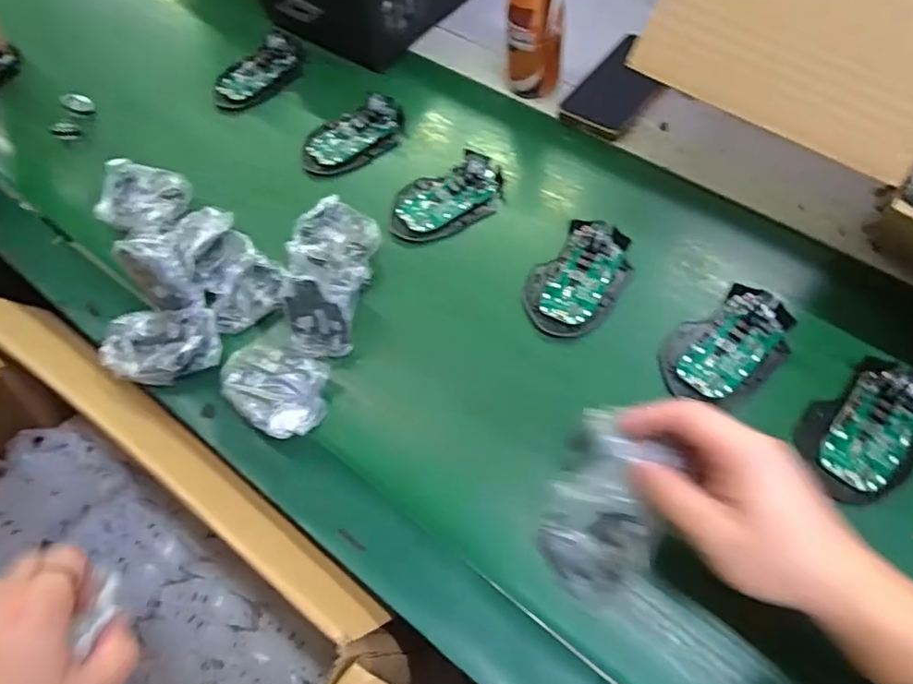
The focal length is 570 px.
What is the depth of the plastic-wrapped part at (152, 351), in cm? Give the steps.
Edge pixels: (99, 354), (222, 341)
Actual span ~ 10.3 cm
Apparent span = sqrt((222 - 99)**2 + (354 - 341)**2) = 124 px
Distance from the camera = focal length * actual span / apparent span = 570 * 10.3 / 124 = 47.3 cm
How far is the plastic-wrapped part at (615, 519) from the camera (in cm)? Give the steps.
Edge pixels: (654, 439), (579, 596)
Actual span ~ 11.5 cm
Apparent span = sqrt((654 - 579)**2 + (596 - 439)**2) = 174 px
Distance from the camera = focal length * actual span / apparent span = 570 * 11.5 / 174 = 37.7 cm
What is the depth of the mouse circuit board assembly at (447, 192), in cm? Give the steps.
Edge pixels: (391, 233), (502, 169)
Actual span ~ 12.1 cm
Apparent span = sqrt((502 - 391)**2 + (233 - 169)**2) = 128 px
Distance from the camera = focal length * actual span / apparent span = 570 * 12.1 / 128 = 53.9 cm
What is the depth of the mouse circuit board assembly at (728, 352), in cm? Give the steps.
Edge pixels: (671, 395), (785, 305)
Actual span ~ 11.4 cm
Apparent span = sqrt((785 - 671)**2 + (395 - 305)**2) = 145 px
Distance from the camera = focal length * actual span / apparent span = 570 * 11.4 / 145 = 44.8 cm
